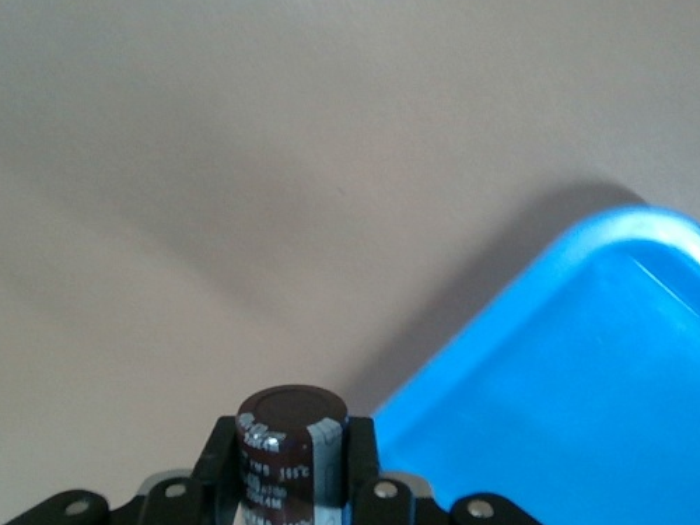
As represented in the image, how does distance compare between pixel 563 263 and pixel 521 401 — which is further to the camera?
pixel 521 401

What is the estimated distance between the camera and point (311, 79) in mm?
246

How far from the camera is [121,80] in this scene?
0.860 ft

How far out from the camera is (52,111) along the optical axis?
0.895 ft

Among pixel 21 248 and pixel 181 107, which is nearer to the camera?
pixel 181 107

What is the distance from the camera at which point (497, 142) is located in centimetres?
23.9

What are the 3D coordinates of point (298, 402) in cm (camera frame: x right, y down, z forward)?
(-1.4, 3.8, 14.8)

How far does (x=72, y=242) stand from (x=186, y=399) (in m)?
0.11

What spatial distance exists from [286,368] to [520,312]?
0.12 metres

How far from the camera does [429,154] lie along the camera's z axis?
24.5 centimetres

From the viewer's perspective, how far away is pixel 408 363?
0.27 m

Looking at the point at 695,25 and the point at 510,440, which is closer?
the point at 695,25

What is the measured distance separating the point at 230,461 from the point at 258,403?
0.66 inches

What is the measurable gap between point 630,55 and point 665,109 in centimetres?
2.7

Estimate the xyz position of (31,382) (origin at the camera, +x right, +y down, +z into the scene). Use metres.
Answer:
(-0.194, 0.073, 0.320)

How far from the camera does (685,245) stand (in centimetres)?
20.7

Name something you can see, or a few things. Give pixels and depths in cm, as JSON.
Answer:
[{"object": "dark brown electrolytic capacitor", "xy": [284, 494], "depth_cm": 13.4}]

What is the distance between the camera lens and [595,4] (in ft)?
0.72
